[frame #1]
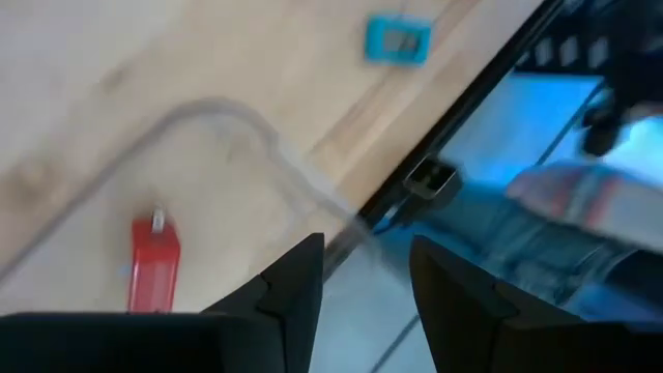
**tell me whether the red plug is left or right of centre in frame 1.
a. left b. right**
a

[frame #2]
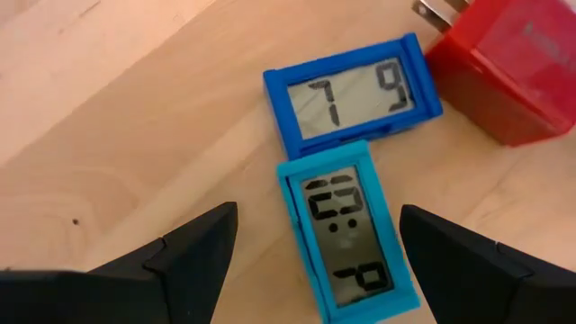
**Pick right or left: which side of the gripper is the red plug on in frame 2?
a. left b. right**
b

